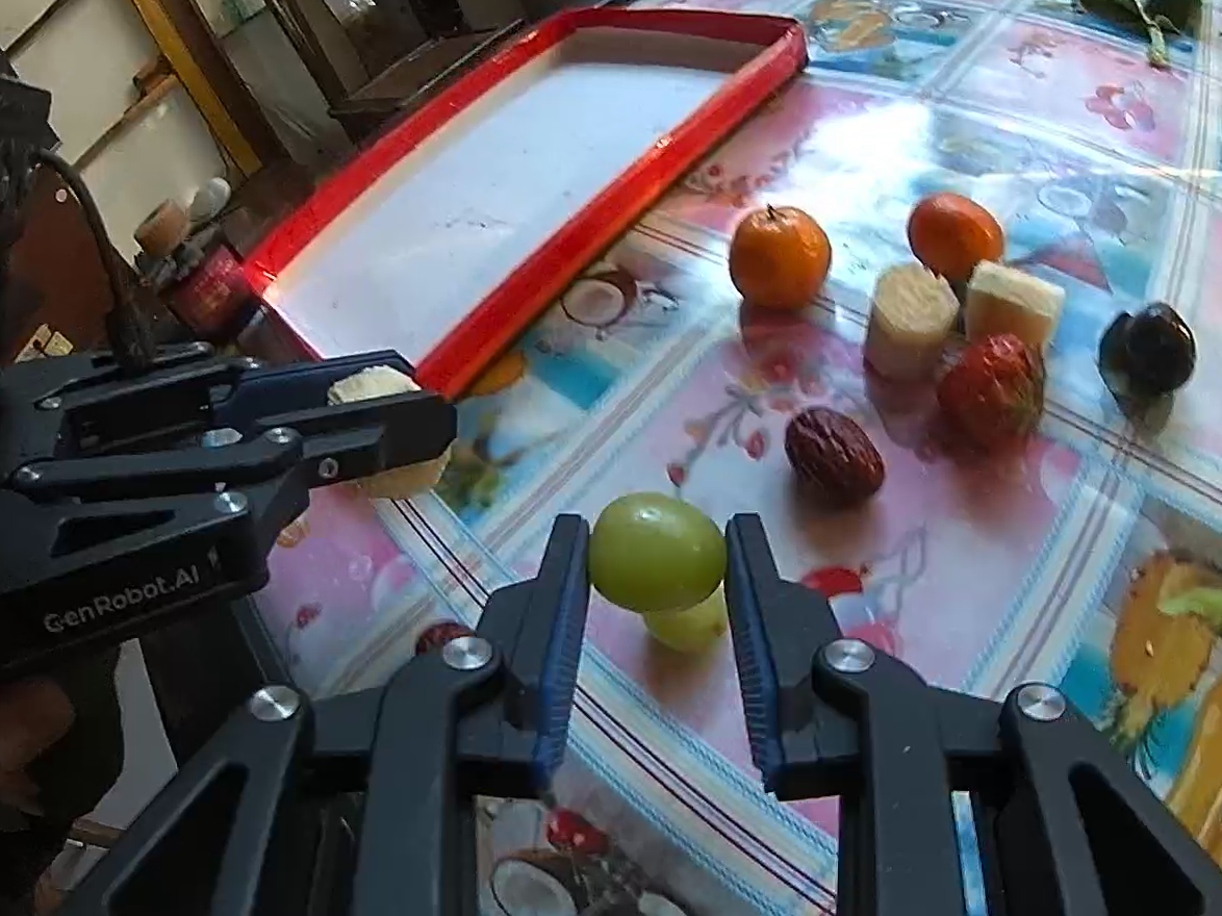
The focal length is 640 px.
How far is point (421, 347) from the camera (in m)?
0.253
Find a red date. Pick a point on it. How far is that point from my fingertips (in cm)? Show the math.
Where the fingertips would meet: pixel (657, 551), depth ≈ 12.9 cm
Red date: pixel (833, 455), depth ≈ 15.9 cm
Forward = object depth - fingertip depth = 15.9 - 12.9 = 3.0 cm
Right of the fingertips ≈ 4.5 cm
Down from the fingertips ≈ -1.6 cm
Straight-line distance = √(forward² + right² + down²) = √(3.0² + 4.5² + (-1.6)²) = 5.6 cm
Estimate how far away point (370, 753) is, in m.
0.061
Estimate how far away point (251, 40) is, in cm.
146.3
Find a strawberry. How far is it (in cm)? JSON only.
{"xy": [991, 389], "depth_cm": 14.8}
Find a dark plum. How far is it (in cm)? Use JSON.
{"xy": [1147, 348], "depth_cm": 14.8}
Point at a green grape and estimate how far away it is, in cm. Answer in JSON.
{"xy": [658, 551], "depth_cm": 11.3}
